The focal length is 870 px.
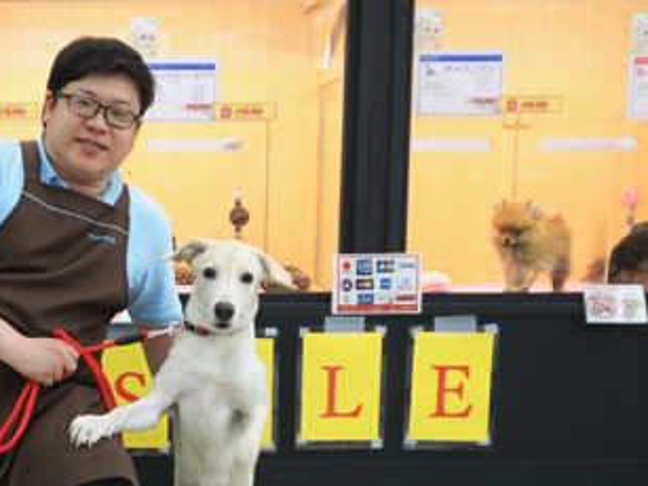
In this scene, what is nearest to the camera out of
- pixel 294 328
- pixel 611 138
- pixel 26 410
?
pixel 26 410

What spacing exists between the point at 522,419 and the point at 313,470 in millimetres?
678

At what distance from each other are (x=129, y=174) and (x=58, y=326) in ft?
4.13

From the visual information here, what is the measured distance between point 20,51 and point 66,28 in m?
0.17

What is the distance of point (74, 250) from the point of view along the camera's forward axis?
194cm

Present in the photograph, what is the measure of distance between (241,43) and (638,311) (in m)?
1.52

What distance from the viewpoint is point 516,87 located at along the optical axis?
319 cm

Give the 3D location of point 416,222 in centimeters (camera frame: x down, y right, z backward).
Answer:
(-6, 27, -301)

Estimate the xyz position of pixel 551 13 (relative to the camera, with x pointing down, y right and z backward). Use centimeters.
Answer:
(-76, 72, -330)

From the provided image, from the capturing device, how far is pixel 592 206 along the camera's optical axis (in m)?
3.40

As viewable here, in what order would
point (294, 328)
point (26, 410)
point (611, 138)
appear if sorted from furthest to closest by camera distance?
point (611, 138), point (294, 328), point (26, 410)

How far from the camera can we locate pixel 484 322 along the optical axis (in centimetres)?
296

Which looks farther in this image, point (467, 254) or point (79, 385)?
point (467, 254)

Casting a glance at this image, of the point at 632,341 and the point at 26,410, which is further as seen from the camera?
the point at 632,341

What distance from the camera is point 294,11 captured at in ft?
10.2

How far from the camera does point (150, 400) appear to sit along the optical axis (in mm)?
1990

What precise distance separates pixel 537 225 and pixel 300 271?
83 centimetres

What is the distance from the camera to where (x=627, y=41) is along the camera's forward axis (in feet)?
10.8

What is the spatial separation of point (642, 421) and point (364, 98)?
136 centimetres

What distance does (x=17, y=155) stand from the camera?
1.92m

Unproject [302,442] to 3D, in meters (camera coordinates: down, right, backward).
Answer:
(0.64, -0.08, -2.82)

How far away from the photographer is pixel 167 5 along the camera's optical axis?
9.55 ft

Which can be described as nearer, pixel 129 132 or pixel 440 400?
pixel 129 132
